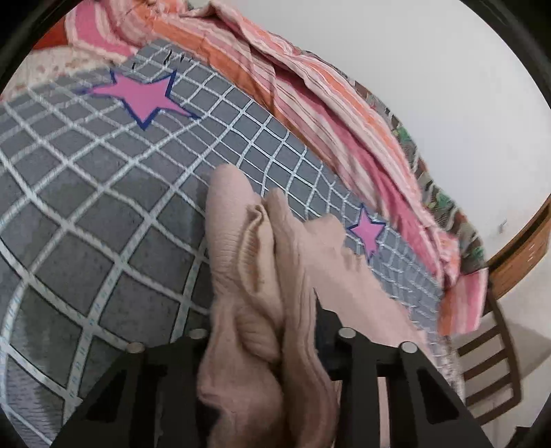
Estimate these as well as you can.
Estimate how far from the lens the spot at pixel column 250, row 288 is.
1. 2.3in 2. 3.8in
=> 2.
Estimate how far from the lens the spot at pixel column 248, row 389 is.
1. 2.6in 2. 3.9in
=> 1.
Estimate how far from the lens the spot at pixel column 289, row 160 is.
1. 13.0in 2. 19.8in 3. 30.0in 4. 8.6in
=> 1.
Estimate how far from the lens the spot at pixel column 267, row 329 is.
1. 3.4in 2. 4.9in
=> 1.
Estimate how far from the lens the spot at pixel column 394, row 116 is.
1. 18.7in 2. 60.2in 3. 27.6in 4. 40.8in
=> 1.
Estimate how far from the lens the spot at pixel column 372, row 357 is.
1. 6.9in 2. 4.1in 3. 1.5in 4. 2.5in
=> 4.
